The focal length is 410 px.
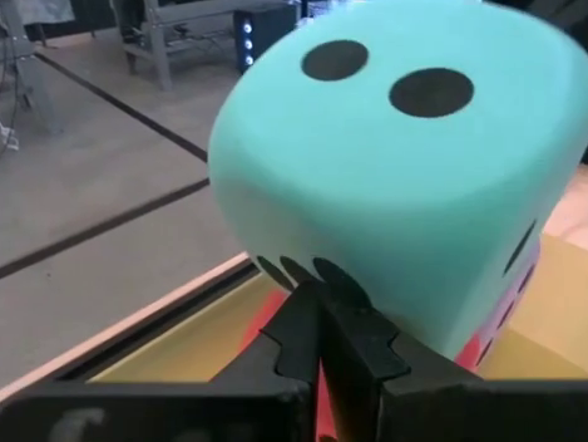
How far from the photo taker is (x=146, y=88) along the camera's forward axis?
3.266 metres

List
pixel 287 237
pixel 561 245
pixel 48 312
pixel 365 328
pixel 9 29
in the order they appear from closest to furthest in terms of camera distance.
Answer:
pixel 365 328 → pixel 287 237 → pixel 561 245 → pixel 48 312 → pixel 9 29

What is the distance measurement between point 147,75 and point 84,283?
2.586 m

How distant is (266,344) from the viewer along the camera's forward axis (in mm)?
69

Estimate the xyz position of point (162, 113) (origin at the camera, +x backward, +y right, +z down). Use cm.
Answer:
(-284.5, -92.8, -75.3)

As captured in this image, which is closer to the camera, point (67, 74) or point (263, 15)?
point (263, 15)

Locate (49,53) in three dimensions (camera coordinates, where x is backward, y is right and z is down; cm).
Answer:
(-413.2, -252.9, -173.0)

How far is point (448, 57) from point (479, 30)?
1.2 centimetres

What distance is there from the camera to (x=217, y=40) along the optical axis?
3.713 m

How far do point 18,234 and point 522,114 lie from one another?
80.93 inches

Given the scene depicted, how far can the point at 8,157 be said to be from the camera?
2.302 meters

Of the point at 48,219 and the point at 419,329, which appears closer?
the point at 419,329

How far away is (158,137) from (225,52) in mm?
1636

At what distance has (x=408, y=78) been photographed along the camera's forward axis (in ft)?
0.313

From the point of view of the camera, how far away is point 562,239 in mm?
333

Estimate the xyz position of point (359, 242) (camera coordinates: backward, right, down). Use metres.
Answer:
(-0.084, 0.013, 0.005)

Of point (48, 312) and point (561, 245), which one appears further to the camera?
point (48, 312)

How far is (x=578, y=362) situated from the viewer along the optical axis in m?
0.235

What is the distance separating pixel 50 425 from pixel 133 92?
11.721 ft

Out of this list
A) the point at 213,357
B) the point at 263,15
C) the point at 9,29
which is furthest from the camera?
the point at 263,15

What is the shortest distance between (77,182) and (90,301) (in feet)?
3.032

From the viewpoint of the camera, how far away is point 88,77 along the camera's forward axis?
3549 millimetres

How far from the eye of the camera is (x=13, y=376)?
116.6cm
